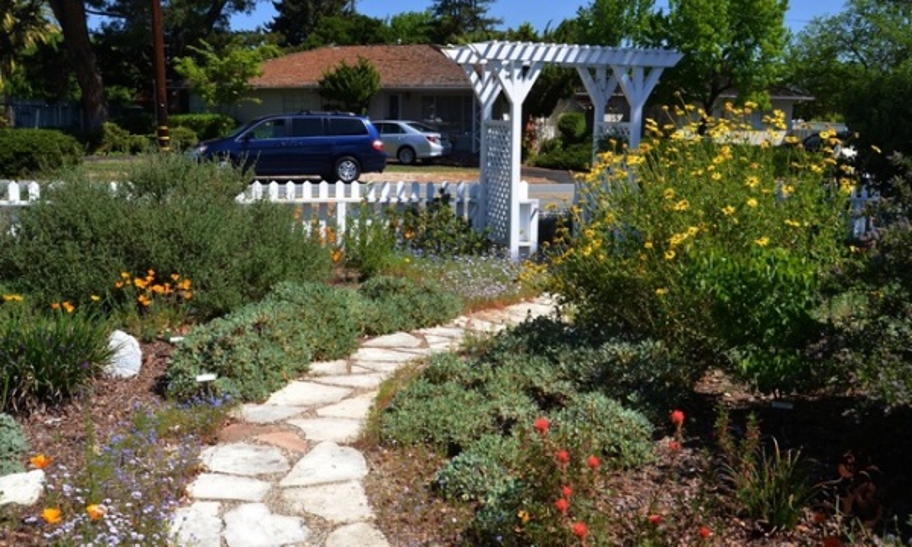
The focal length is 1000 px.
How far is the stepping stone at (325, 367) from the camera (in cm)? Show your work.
Opposite edges: (307, 369), (348, 366)
Real span ≈ 27.8 cm
Span in the image = √((348 - 307)² + (369 - 366)²) = 41 px
Distance = focal length × real span / span in the image = 1000 × 27.8 / 41 = 678.0 cm
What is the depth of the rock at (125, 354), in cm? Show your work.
Opposite edges: (122, 330), (122, 378)
Real span ≈ 29.9 cm
Span in the image = 378 - 330 = 48 px
Distance = focal length × real span / span in the image = 1000 × 29.9 / 48 = 622.9 cm
